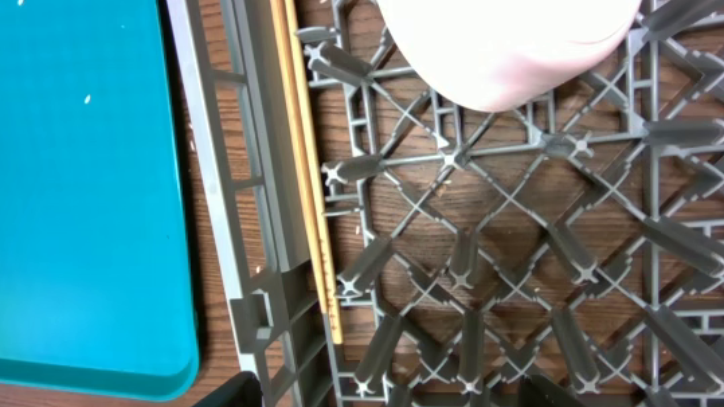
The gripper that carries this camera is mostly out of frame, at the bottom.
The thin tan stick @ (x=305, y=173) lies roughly 192 mm from the fingertips.
